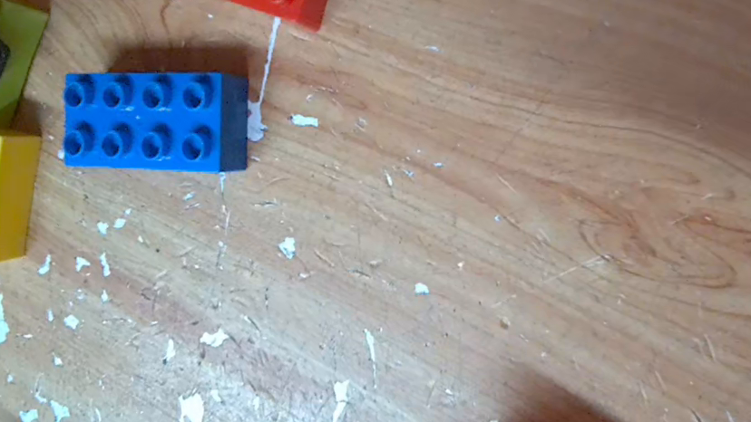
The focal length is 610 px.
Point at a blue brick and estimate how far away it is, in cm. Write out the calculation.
Position in the image: (142, 120)
Opposite edges: (65, 122), (245, 122)
Size in pixels = 245 - 65 = 180 px
Physical size ≈ 6.8 cm
Depth = focal length · physical size / size in pixels = 610 · 6.8 / 180 = 23.0 cm
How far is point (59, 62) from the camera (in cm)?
25.2
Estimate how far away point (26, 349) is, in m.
0.258
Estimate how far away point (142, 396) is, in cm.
24.2
